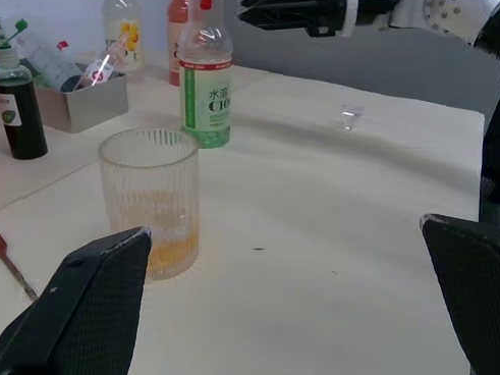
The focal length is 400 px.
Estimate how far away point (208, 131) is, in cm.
48.6
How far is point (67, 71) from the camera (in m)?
0.56
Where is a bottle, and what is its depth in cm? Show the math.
Location: (206, 44)
Opposite edges: (178, 56), (231, 57)
Span in the image = √((231 - 178)² + (57 - 56)²) = 53 px
True span ≈ 6.1 cm
Distance from the camera = focal length · true span / span in the image = 400 · 6.1 / 53 = 46.0 cm
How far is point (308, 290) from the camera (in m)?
0.30
